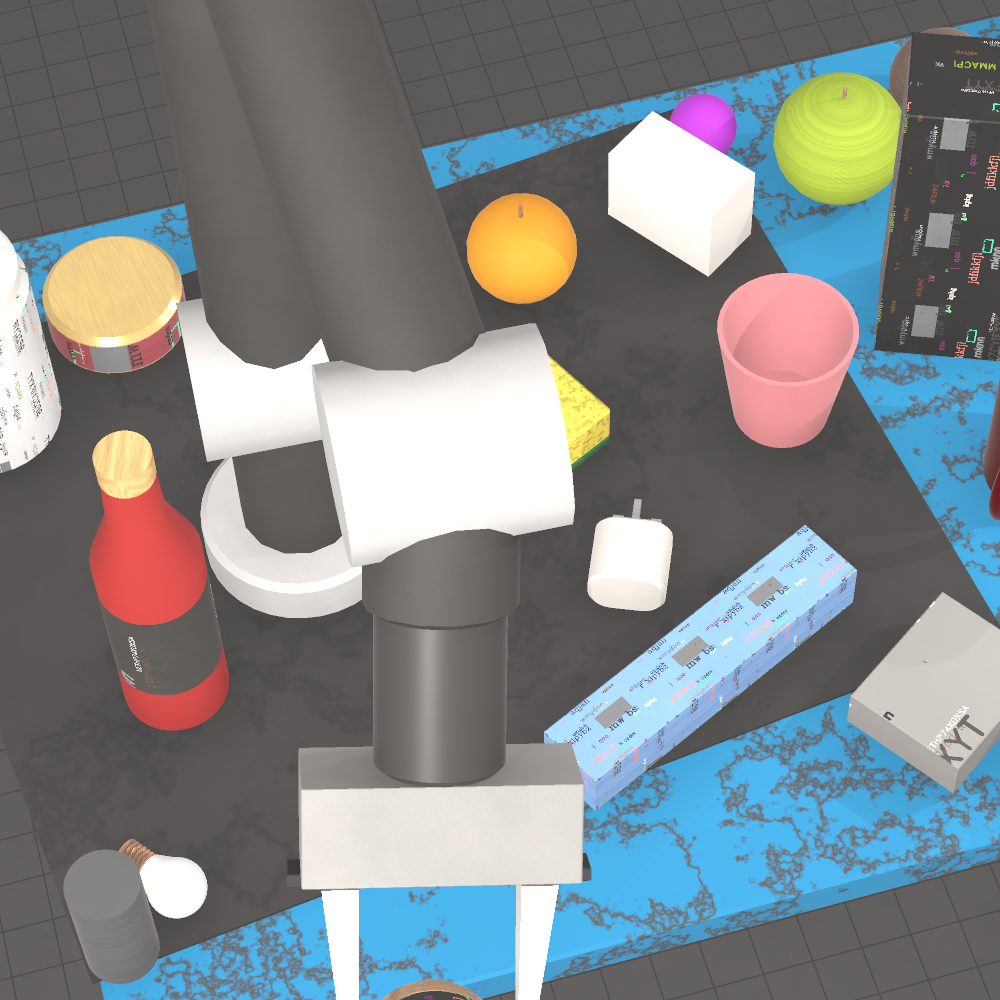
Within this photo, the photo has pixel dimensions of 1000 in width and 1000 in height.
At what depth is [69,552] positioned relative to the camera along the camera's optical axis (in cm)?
171.5

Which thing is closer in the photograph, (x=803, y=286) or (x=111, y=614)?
(x=111, y=614)

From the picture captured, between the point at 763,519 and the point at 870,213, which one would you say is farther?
the point at 870,213

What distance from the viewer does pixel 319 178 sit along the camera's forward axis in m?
1.216

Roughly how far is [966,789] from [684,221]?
39.9cm

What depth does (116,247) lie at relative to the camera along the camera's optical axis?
1795 mm

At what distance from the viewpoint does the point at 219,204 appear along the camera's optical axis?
1453mm

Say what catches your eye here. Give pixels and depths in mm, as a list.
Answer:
- plug (630, 562): 1658 mm
- box (936, 693): 1615 mm

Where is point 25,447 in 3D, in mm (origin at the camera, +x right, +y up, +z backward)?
(-280, 31, -1733)

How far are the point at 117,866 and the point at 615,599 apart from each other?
1.100 feet

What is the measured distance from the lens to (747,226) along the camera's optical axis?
182.0 centimetres

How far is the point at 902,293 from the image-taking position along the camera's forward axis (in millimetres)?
1733

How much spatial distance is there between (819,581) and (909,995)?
31.32 inches

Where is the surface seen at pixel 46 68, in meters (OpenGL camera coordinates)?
(-0.451, 0.429, -2.915)

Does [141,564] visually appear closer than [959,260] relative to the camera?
Yes

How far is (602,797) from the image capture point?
1.606 m

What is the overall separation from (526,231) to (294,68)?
55.2 cm

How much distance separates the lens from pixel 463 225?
1842 mm
